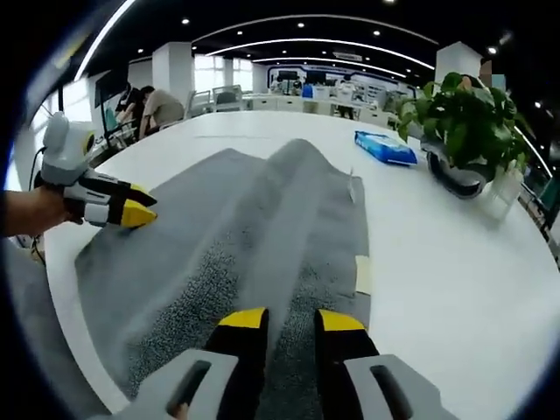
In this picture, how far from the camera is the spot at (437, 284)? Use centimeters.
~13.1 centimeters
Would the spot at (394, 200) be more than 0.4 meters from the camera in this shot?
no
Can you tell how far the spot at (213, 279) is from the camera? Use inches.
~4.6 inches
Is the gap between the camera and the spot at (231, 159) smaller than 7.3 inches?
no
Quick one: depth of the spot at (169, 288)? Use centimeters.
~11.2 centimeters
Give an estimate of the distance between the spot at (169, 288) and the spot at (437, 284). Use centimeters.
~23.9 centimeters
